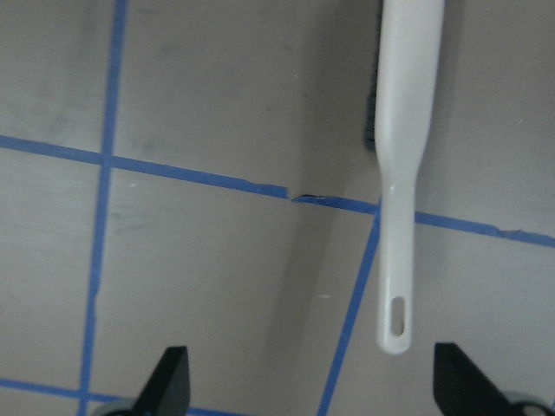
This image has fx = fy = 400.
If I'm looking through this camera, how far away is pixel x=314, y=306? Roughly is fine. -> Somewhere near 362 mm.
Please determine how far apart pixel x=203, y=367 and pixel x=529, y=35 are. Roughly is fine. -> I get 390 mm.
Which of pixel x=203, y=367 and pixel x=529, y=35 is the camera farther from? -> Probably pixel x=203, y=367.
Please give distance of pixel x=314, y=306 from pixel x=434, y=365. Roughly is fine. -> About 220 mm, straight-line.
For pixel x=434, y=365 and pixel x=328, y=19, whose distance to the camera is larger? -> Pixel x=328, y=19.
